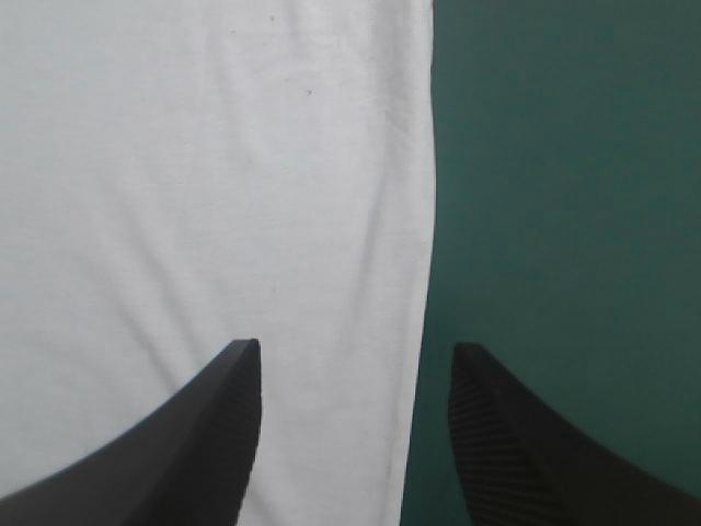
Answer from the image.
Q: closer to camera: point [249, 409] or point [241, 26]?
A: I'd say point [249, 409].
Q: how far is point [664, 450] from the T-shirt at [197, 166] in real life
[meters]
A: That's roughly 0.312 metres.
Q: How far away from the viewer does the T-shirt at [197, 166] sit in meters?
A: The T-shirt at [197, 166] sits about 0.333 metres away.
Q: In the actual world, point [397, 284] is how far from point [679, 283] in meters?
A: Around 0.157 metres.
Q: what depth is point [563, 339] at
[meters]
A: Looks like 0.308 metres.
